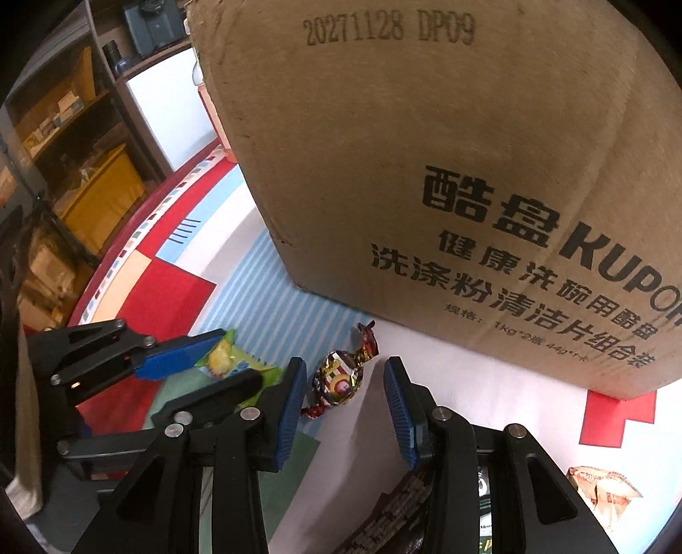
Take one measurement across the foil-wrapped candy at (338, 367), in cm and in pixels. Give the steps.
Actual size: about 2.0 cm
Edges: (324, 358), (361, 383)
Apparent size = sqrt((361 - 324)^2 + (383 - 358)^2) = 45 px
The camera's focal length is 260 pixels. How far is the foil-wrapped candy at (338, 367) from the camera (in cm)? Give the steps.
Distance from the camera = focal length * actual size / apparent size = 260 * 2.0 / 45 = 11.6 cm
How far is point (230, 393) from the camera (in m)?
0.11
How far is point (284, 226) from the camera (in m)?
0.10
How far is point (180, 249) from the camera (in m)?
0.20
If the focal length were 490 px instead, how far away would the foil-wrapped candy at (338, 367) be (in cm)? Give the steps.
Distance from the camera = focal length * actual size / apparent size = 490 * 2.0 / 45 = 21.8 cm
